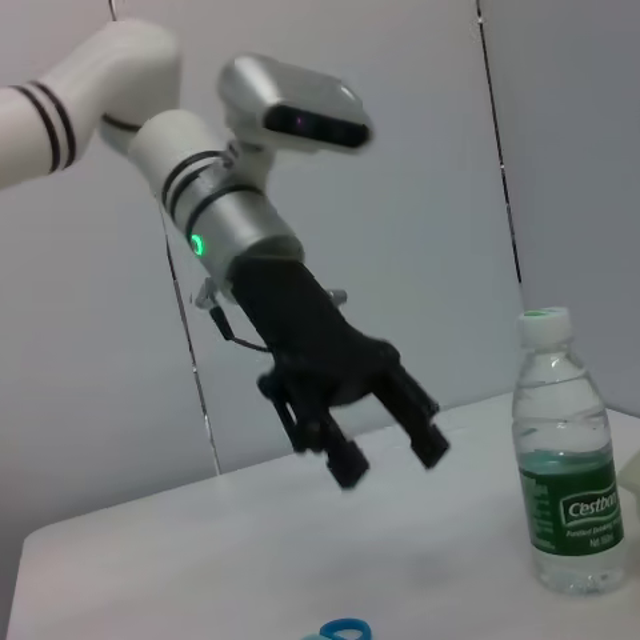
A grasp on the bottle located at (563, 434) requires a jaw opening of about 5.9 centimetres.
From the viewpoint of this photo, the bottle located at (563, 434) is 49.6 centimetres away.
